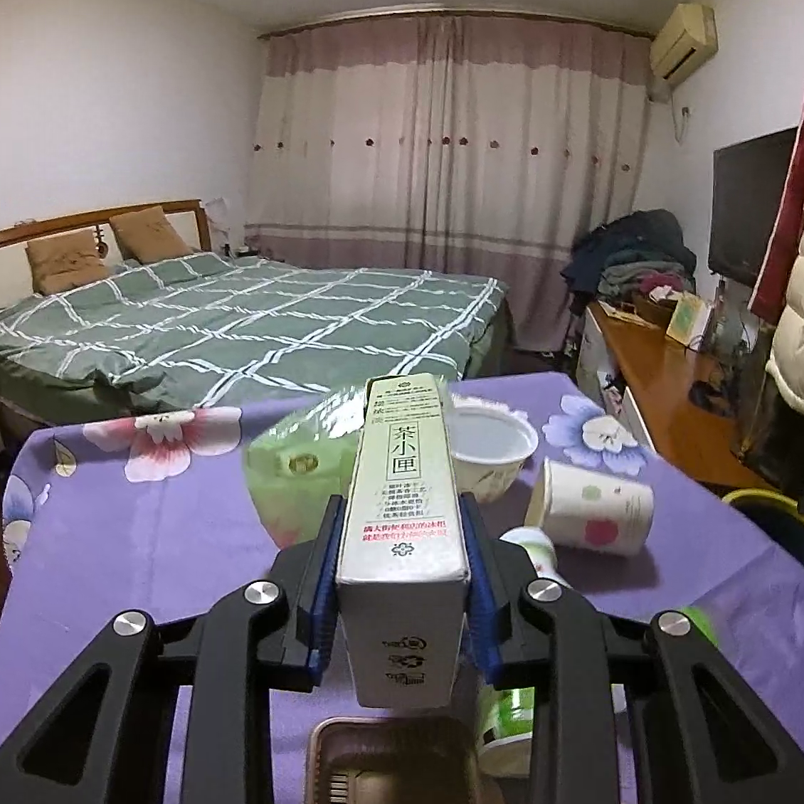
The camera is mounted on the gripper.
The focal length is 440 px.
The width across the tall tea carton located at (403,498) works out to 2.9 cm.
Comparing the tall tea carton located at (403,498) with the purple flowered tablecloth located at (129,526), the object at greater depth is the purple flowered tablecloth.
